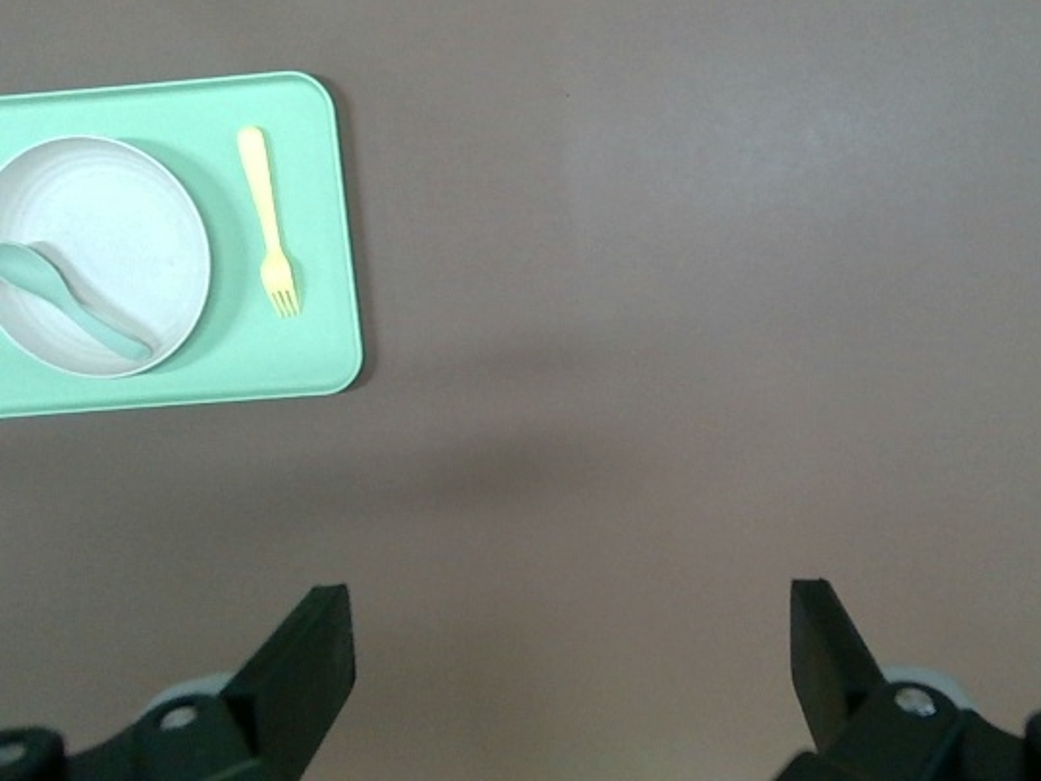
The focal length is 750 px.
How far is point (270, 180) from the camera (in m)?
0.614
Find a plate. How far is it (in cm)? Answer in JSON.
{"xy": [116, 211], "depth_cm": 61.9}
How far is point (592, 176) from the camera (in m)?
0.609
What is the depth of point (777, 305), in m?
0.617
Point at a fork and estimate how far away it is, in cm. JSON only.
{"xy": [266, 220], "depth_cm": 61.6}
